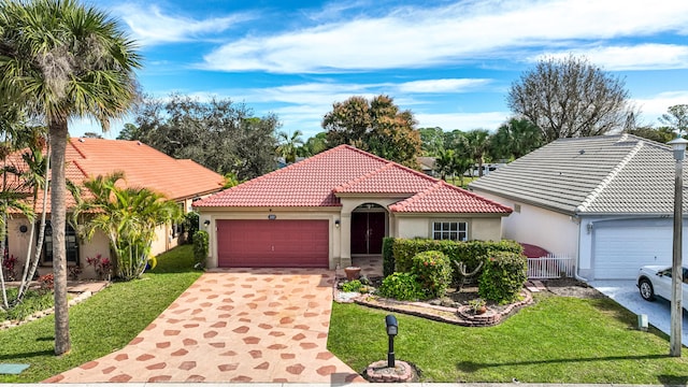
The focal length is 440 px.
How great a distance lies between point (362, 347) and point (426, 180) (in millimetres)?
10319

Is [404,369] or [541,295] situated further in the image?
[541,295]

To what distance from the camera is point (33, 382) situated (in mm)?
8922

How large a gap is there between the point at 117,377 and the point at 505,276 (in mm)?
10617

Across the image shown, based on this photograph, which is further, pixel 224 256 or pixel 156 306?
pixel 224 256

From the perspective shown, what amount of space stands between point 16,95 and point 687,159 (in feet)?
80.9

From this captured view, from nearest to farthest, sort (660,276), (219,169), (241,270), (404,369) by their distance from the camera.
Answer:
(404,369), (660,276), (241,270), (219,169)

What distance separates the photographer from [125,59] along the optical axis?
10648mm

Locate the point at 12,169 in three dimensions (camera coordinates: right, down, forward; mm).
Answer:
(-9932, -724, 13195)

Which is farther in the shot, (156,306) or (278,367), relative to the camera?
(156,306)

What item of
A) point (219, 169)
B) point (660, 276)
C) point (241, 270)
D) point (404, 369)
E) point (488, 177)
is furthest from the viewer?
point (219, 169)

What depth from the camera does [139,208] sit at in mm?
16609

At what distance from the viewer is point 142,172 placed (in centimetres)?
2284

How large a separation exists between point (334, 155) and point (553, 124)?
114 feet

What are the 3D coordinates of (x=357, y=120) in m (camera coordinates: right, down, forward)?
(1.17, -6.30, 38.28)

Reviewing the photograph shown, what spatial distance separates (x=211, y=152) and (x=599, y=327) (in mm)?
34673

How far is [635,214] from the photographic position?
52.3 ft

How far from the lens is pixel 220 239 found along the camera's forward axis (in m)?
18.8

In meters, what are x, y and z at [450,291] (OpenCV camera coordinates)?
(3.58, 3.29, 14.73)

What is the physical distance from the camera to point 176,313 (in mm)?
13148

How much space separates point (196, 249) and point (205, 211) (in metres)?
1.64

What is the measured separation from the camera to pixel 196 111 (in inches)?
1718

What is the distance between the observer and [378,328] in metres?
11.7
